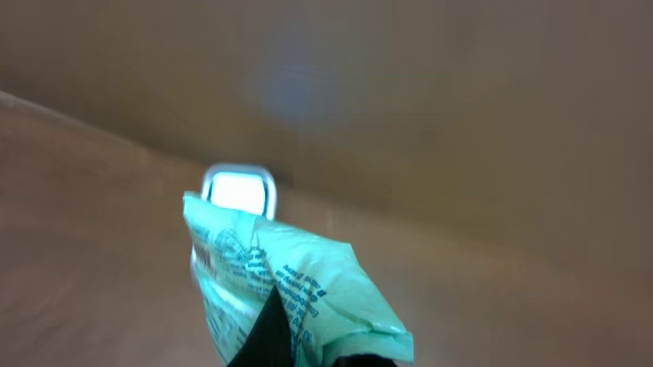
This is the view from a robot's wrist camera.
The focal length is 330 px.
**Distance of the spot at (249, 159) from the lens?
1) 0.900 m 2) 0.501 m**
2

**What depth would a depth sensor at the camera report for the spot at (313, 63)?
1) 0.335 m 2) 0.502 m**
1

**Please report the distance between the lens and the spot at (516, 152).
1) 0.227 m 2) 0.564 m 3) 0.888 m 4) 0.358 m**
4

**What is the distance between the spot at (464, 351) and the spot at (516, 152), measured point to point?
1) 0.142 m 2) 0.755 m 3) 0.248 m 4) 0.432 m**
3

**Depth reading at the spot at (464, 351)?
1) 0.201 m 2) 0.404 m**
2

**Tell me the distance between the spot at (312, 203) and the spot at (249, 159).
1) 0.067 m 2) 0.039 m 3) 0.116 m 4) 0.202 m**
3

**camera to the spot at (312, 203) distance pls
1) 1.018 m 2) 0.502 m 3) 4.187 m 4) 2.064 m**
2

**Can you tell how far the spot at (292, 162) is from the camera?
1) 0.478 m 2) 0.319 m 3) 0.718 m**
1

